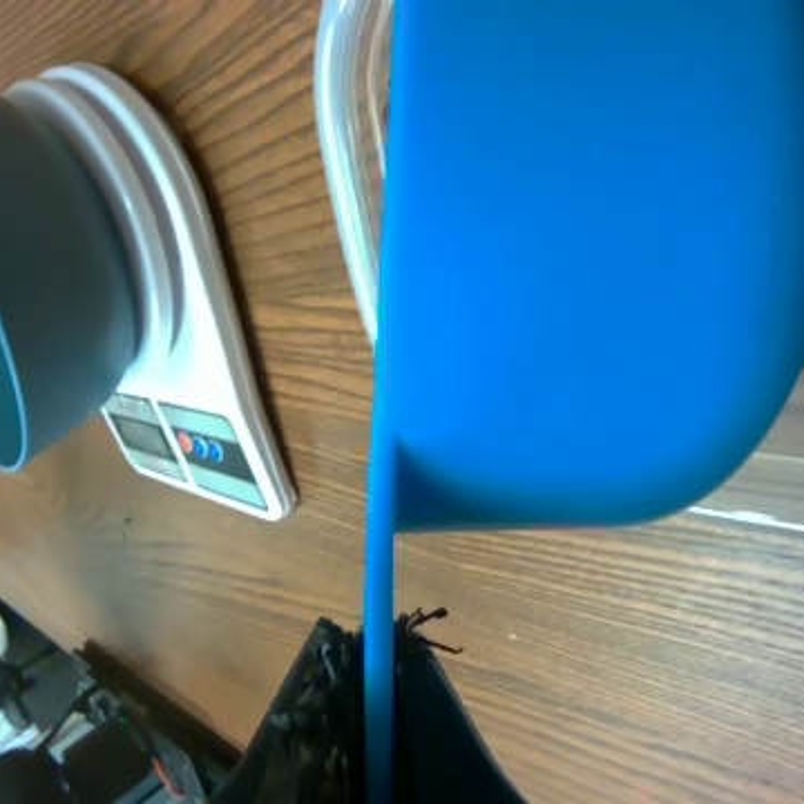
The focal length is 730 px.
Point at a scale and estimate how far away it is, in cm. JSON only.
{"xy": [184, 414], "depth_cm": 36.6}
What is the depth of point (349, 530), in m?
0.341
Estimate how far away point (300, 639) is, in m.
0.420
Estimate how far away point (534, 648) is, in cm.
28.3
